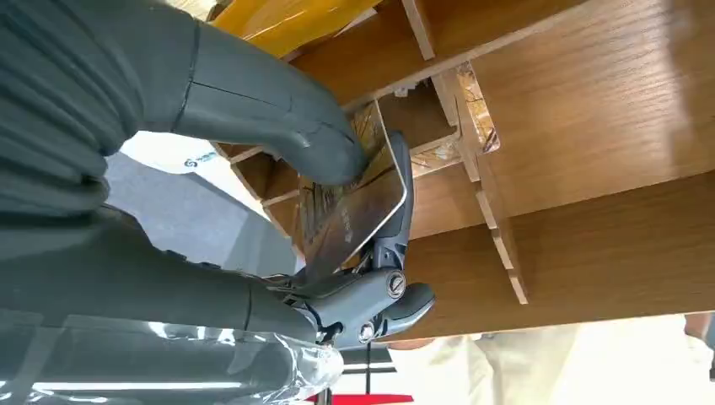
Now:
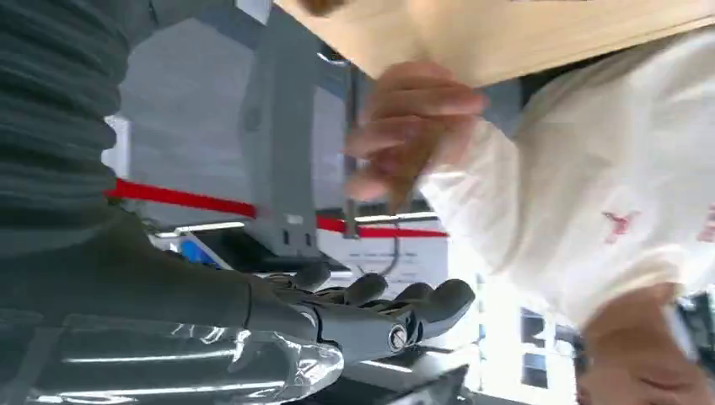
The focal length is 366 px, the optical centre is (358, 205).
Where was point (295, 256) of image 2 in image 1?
out of view
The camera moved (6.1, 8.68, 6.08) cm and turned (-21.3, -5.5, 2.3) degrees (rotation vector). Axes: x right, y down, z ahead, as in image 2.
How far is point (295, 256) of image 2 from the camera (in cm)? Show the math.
In image 1: out of view, so can't triangulate
Depth ≈ 115.8 cm
